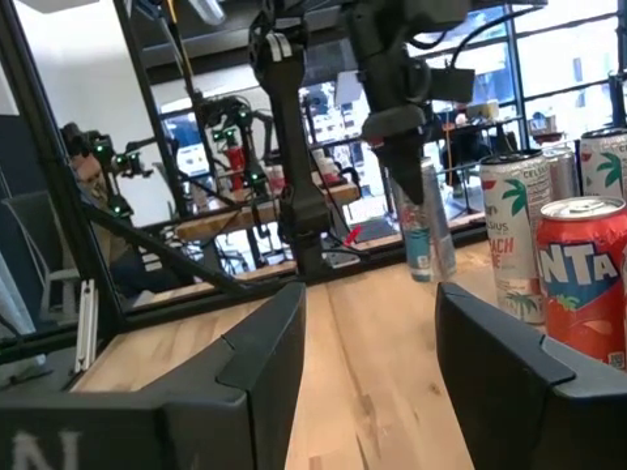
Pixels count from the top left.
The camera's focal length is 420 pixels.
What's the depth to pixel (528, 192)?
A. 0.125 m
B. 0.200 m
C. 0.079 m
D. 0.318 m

D

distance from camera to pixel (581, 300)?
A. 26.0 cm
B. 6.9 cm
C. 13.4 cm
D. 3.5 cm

A

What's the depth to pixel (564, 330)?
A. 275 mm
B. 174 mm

A

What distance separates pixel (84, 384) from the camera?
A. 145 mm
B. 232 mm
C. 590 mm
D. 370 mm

C

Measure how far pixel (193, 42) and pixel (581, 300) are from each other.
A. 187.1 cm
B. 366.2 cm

B

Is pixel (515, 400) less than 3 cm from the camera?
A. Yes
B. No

B

